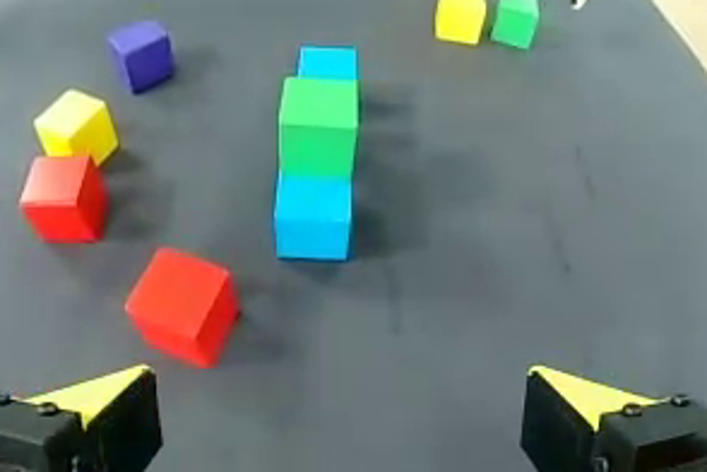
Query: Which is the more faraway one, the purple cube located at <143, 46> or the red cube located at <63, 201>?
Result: purple cube
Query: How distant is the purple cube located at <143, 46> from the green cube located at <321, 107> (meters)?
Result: 0.141
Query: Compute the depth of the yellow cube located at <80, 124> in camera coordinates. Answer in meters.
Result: 0.220
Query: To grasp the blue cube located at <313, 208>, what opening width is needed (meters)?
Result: 0.029
